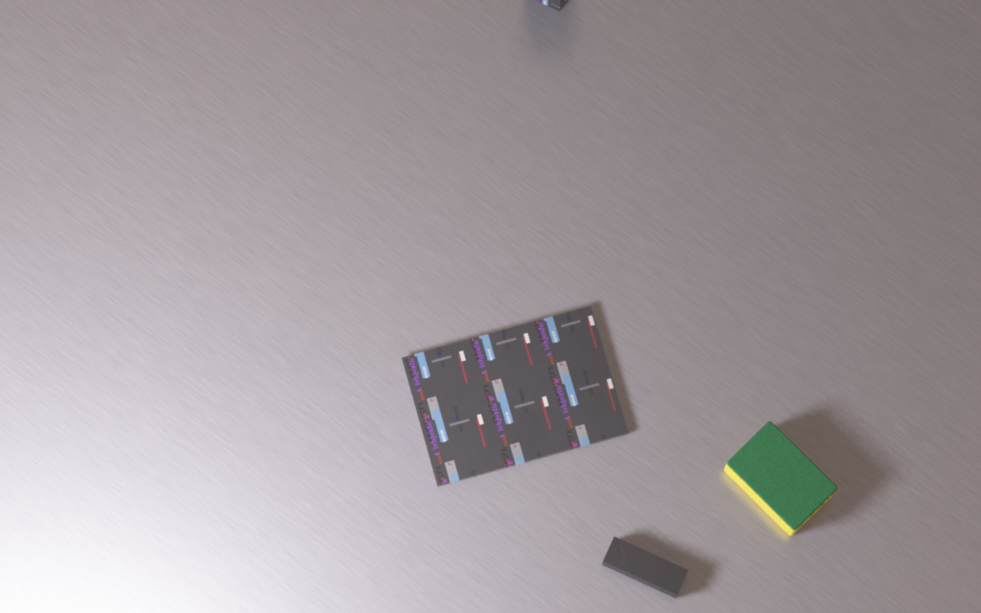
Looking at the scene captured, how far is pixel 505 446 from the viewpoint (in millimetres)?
2717

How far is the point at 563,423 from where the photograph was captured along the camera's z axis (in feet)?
8.931

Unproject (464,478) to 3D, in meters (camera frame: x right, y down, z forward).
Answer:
(-0.025, 0.170, 2.712)

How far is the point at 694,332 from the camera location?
9.032 ft

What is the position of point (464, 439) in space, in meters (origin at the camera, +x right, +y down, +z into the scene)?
(-0.025, 0.132, 2.719)

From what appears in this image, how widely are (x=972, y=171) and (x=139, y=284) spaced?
2.807ft

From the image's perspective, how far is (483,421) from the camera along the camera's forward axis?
2.723m

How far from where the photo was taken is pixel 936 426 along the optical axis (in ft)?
8.952

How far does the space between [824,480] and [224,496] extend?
592 mm

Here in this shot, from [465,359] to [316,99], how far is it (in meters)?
0.316

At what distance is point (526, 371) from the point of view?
2.735m

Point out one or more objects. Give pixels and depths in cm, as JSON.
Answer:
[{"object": "block", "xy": [644, 567], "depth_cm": 267.1}, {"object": "book", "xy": [514, 396], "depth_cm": 272.9}]

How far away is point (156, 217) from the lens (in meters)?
2.785

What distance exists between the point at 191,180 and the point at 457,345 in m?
0.324

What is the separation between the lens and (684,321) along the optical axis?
2756 mm
